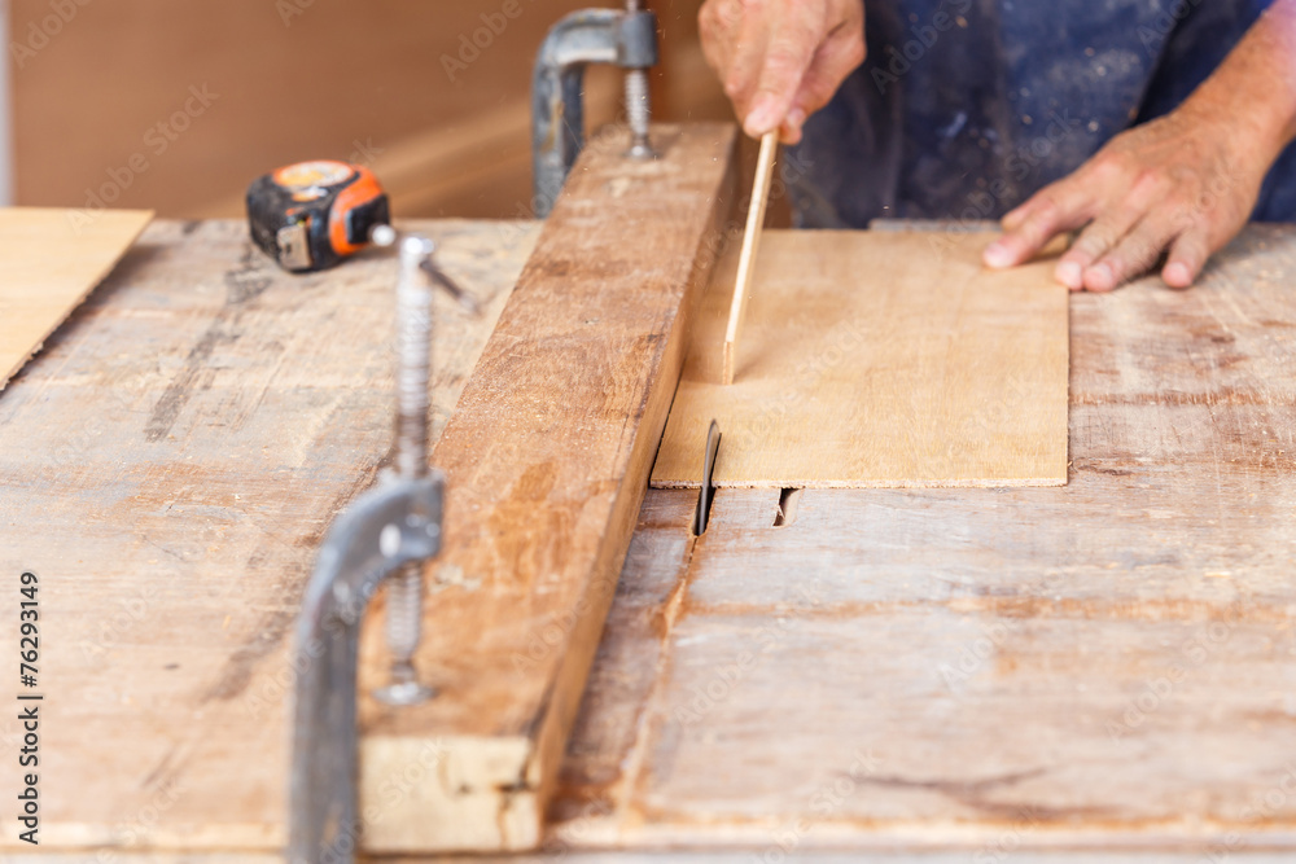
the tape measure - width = 7.8 cm
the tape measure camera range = 111.3 cm
